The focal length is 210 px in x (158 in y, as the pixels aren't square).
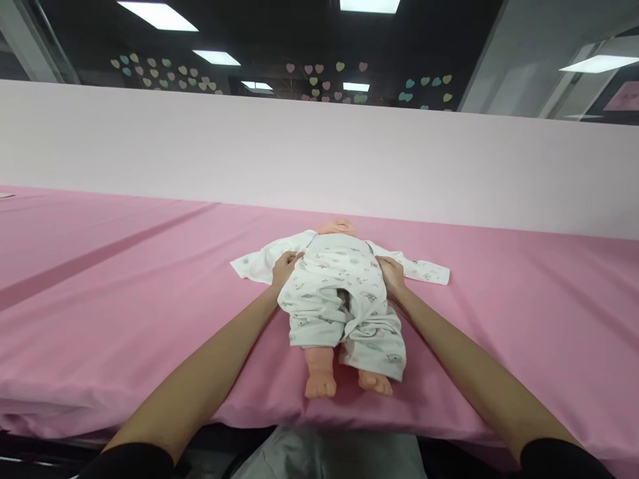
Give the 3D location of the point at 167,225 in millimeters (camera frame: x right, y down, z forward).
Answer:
(-444, -54, 626)

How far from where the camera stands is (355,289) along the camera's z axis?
33.0 centimetres

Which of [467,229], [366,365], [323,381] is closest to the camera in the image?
[323,381]

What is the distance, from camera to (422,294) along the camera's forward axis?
434mm

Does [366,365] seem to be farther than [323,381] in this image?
Yes

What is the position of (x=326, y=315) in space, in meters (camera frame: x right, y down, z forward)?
(0.010, 0.135, 0.280)

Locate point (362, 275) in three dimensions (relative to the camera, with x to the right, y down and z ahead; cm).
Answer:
(7.7, 8.4, 36.2)

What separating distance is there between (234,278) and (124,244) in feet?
1.024

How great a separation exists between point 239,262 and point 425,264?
44.4cm

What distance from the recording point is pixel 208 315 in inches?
14.03

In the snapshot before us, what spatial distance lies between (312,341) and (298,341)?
21 millimetres

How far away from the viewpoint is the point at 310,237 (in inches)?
19.44

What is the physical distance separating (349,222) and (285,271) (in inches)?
10.09

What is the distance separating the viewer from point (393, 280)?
1.262 feet

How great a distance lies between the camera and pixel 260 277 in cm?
45.1

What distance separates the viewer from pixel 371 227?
2.430 ft

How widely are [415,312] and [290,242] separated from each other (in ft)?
1.027

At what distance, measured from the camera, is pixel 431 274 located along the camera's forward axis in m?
0.482

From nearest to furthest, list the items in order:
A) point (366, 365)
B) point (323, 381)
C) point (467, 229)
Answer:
1. point (323, 381)
2. point (366, 365)
3. point (467, 229)

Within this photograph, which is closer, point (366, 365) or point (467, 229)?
point (366, 365)

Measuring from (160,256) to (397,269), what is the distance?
529 mm

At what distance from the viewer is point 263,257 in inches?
18.52
